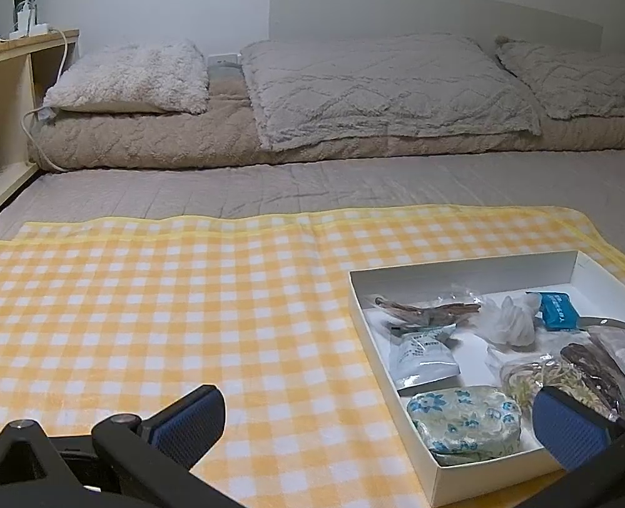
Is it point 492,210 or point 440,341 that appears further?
point 492,210

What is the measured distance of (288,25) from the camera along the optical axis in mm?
1218

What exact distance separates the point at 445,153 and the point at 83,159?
819 mm

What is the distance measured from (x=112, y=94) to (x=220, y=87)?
10.38 inches

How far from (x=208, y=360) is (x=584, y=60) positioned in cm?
137.7

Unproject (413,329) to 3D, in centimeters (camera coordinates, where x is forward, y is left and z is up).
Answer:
(47.0, -10.4, -7.8)

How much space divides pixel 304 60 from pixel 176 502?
112.6cm

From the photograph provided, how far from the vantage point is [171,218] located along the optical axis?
2.353 feet

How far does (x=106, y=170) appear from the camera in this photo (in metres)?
0.935

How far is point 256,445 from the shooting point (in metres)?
0.354

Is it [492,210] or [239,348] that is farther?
[492,210]

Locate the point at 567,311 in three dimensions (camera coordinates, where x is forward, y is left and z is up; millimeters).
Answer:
(471, -288, -64)

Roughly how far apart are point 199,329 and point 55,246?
0.314 m

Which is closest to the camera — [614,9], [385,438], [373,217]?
[385,438]

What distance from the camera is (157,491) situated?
6.9 cm

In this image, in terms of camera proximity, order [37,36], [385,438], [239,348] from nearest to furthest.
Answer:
[385,438], [239,348], [37,36]

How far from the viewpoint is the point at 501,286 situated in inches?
21.07

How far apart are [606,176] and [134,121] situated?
1.090 meters

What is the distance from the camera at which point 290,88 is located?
3.302ft

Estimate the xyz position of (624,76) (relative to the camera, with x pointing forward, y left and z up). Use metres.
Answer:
(1.131, -0.941, 0.577)

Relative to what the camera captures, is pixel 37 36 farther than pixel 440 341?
Yes

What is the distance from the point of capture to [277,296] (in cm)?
55.4

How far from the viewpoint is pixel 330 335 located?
1.587 feet
